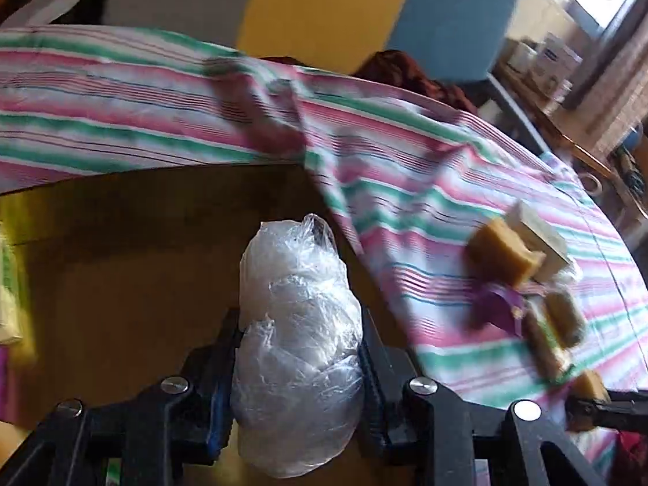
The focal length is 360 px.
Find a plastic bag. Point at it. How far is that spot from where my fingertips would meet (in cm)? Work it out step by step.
Where the fingertips would meet: pixel (296, 317), depth ≈ 13.1 cm
Plastic bag: pixel (297, 387), depth ≈ 8.4 cm
Forward = object depth − fingertip depth = 8.4 − 13.1 = -4.7 cm
Right of the fingertips ≈ 0.0 cm
Down from the fingertips ≈ 0.6 cm
Total distance = √(forward² + right² + down²) = √((-4.7)² + 0.0² + 0.6²) = 4.7 cm
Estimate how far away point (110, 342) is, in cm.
18.9
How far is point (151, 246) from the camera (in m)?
0.24
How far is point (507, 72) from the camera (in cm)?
108.4
